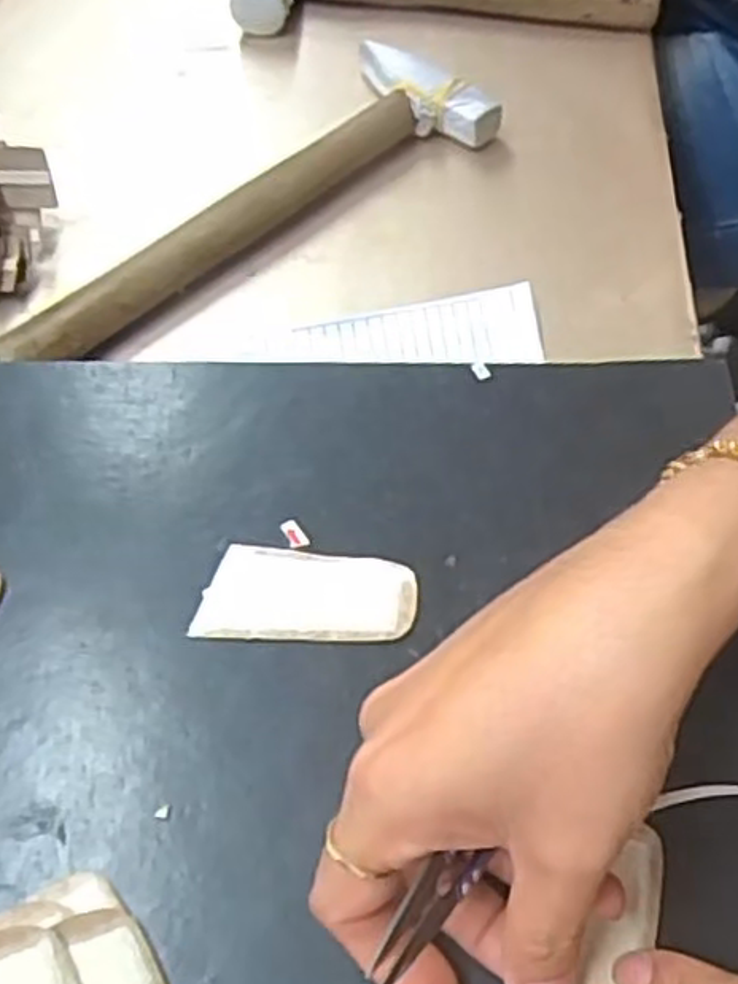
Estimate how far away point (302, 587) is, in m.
0.32
